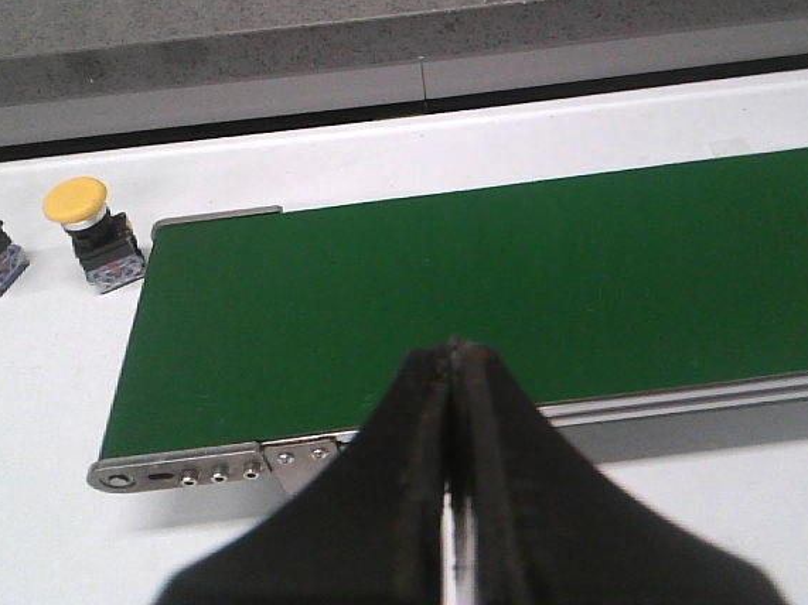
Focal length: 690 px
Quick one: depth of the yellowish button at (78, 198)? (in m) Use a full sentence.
The camera sees the yellowish button at (78, 198) at a depth of 0.434 metres.
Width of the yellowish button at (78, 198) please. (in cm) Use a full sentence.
Edge to edge, the yellowish button at (78, 198) spans 3.7 centimetres.
